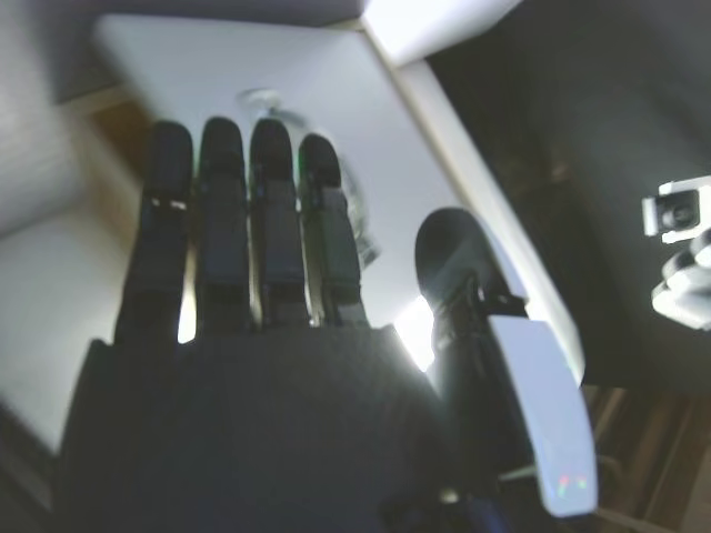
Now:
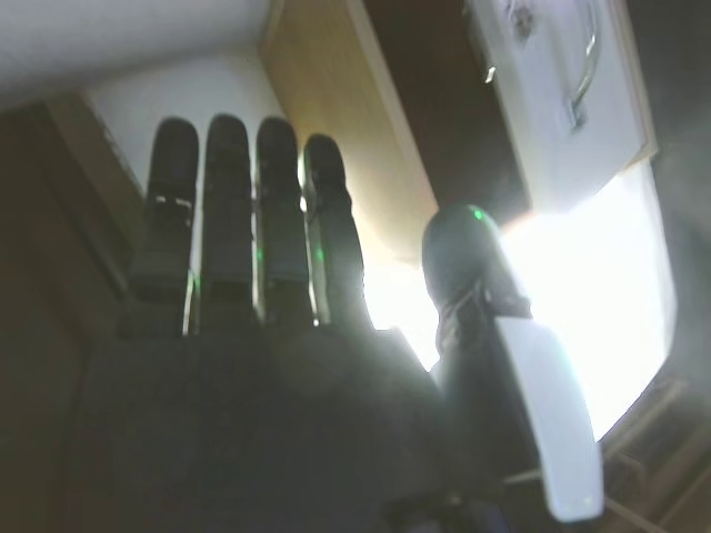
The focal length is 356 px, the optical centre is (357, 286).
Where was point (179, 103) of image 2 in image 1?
[23, 279]
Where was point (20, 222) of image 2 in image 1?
out of view
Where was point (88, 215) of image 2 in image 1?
out of view
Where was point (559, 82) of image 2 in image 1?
[372, 195]
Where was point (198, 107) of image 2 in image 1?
[44, 277]
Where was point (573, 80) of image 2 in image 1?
[386, 188]
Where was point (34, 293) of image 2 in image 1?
out of view
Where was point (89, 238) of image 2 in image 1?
out of view
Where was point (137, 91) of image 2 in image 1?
out of view
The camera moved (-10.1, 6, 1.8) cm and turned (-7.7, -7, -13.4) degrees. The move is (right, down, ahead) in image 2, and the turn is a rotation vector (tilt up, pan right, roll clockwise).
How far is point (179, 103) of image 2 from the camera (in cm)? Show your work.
In image 1: (23, 279)
Lens distortion: too large to triangulate
Depth ≈ 36.3 cm
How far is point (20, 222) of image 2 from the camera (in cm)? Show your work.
In image 1: out of view, so can't triangulate
Depth ≈ 43.3 cm
